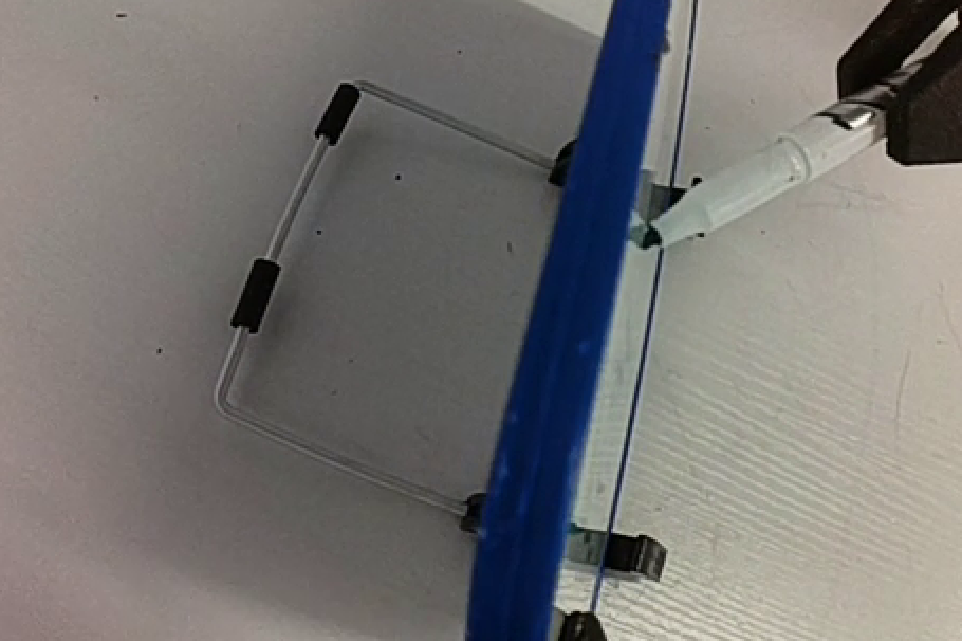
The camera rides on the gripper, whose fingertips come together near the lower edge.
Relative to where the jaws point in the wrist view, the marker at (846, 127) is 6.0 centimeters up.
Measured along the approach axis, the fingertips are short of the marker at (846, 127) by 5.4 centimeters.
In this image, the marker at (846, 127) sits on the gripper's right.
